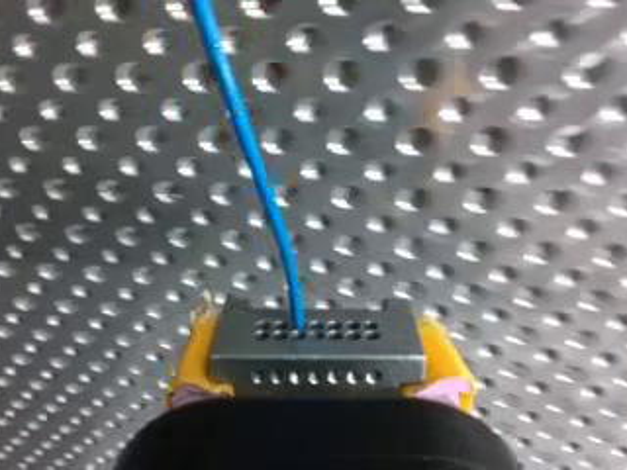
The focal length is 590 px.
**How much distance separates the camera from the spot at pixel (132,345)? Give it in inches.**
I'd say 10.2 in.

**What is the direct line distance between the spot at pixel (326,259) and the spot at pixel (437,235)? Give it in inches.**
1.6 in

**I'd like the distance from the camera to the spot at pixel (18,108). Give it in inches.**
I'd estimate 7.3 in.

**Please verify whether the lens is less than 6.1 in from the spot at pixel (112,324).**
no

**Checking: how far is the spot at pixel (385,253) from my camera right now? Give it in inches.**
It's roughly 7.8 in from the lens.

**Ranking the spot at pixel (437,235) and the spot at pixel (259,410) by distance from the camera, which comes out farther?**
I'd go with the spot at pixel (437,235).

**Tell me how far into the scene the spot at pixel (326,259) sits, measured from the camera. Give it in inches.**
8.1 in or so.

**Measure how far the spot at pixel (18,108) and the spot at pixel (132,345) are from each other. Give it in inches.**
Looks like 4.6 in.

